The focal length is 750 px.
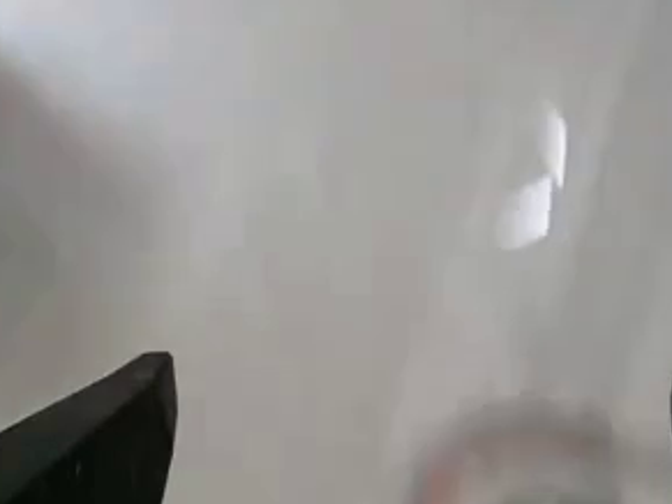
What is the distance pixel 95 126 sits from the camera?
0.41 metres

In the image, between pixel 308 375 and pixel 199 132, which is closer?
pixel 308 375

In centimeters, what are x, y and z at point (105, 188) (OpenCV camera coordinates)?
(-12.2, -3.4, 40.2)

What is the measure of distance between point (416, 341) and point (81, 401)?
273mm

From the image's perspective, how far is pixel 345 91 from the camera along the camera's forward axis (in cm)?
39.5

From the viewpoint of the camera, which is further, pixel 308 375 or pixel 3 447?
pixel 308 375

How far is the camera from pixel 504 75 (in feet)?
1.25

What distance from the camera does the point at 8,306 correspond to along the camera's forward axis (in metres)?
0.39

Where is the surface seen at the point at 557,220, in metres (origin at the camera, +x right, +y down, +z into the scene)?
(0.107, -0.015, 0.357)

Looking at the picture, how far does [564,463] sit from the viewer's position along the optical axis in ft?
1.07

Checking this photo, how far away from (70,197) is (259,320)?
0.13m

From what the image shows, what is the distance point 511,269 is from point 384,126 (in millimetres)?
98

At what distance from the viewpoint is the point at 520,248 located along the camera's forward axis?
35.6 centimetres

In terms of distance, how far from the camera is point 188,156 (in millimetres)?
399

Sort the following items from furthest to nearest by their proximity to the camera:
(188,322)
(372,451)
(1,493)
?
(188,322)
(372,451)
(1,493)

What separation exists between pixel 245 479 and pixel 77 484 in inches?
11.14

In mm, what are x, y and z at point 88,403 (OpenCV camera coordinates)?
(-29, 18, 89)

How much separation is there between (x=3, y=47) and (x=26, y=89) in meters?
0.03

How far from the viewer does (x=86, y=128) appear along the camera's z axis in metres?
0.41

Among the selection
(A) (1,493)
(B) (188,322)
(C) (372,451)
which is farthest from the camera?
(B) (188,322)

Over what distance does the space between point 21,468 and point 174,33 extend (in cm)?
38.3

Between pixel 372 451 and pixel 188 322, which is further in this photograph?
pixel 188 322

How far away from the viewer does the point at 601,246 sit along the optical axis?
0.35 m
